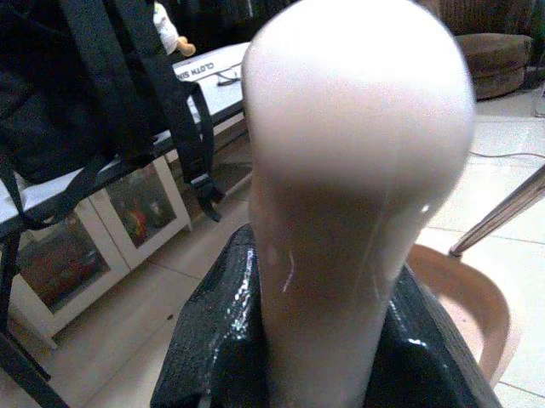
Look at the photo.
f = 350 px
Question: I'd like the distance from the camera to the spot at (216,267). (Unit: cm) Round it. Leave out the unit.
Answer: 7

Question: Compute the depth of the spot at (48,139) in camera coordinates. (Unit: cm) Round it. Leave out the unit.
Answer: 49

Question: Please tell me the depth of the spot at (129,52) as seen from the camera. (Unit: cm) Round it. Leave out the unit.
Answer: 46

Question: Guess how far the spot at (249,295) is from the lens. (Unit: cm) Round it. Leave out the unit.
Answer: 6

